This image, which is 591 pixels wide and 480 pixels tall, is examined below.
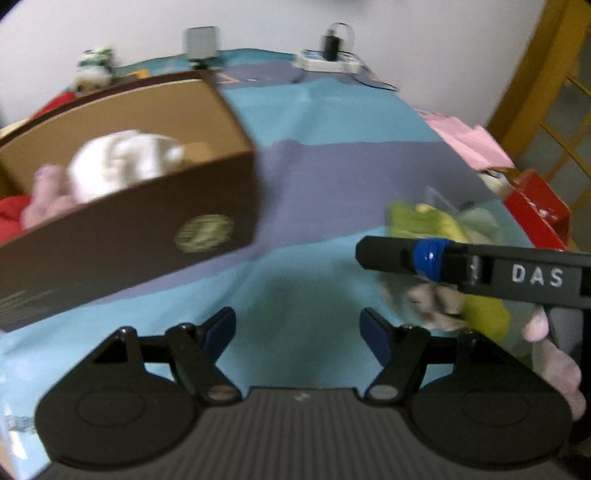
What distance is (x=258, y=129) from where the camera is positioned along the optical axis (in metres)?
0.39

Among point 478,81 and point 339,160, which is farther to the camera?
point 478,81

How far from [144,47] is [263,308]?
2.156 feet

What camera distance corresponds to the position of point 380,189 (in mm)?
355

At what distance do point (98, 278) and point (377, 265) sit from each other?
217 millimetres

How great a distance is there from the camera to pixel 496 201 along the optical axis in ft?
1.34

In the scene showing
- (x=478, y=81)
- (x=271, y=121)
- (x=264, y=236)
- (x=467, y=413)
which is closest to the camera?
(x=467, y=413)

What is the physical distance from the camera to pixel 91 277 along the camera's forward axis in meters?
0.17

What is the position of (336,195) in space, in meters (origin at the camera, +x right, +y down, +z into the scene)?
(0.038, -0.061, 0.331)

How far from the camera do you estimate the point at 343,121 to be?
448mm

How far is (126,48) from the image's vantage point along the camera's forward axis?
412mm

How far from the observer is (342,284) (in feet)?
0.85

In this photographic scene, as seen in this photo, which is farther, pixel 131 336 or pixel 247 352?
pixel 247 352

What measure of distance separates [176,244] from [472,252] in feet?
0.67

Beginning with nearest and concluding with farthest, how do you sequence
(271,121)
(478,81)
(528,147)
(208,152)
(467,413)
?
(467,413) → (208,152) → (271,121) → (478,81) → (528,147)

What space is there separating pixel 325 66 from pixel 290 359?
659 millimetres

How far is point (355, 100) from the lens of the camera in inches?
20.14

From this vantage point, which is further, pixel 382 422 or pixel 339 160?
pixel 339 160

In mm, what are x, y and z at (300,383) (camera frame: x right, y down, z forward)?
(-3, 111, 201)

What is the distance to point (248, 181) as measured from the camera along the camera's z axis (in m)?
0.20

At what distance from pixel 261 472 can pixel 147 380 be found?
39 millimetres

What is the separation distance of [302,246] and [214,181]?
4.85 inches

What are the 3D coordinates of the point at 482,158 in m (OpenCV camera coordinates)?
(0.476, -0.233, 0.602)
